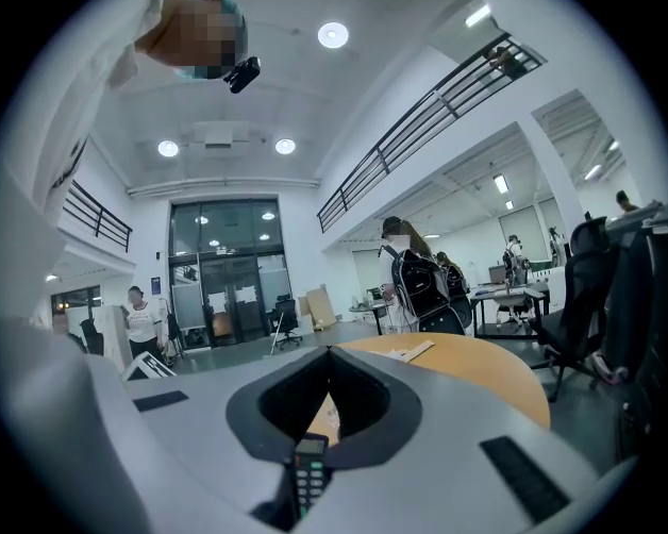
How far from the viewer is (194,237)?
11.675 ft

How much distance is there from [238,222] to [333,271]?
3.137m

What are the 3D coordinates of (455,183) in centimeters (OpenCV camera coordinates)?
(230.6, -158.0, 240.2)

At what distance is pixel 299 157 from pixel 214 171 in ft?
8.039

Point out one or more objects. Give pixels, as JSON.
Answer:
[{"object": "narrow keypad", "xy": [306, 474]}]

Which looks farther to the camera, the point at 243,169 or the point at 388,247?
the point at 243,169

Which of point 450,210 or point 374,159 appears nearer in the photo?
point 374,159

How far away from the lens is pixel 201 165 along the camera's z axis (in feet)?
10.114

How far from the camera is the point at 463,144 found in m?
1.335

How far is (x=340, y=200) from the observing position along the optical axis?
3.948m

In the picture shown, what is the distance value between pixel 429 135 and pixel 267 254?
4.489 metres

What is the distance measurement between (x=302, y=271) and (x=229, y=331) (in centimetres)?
255.2

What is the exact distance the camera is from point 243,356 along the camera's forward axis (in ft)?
8.999

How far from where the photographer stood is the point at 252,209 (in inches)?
171.14

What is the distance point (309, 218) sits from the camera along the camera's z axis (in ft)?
15.802

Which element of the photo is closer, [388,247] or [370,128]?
[388,247]

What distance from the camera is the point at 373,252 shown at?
559.8 centimetres

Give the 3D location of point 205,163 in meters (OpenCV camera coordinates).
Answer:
(-3.350, -2.697, 3.091)
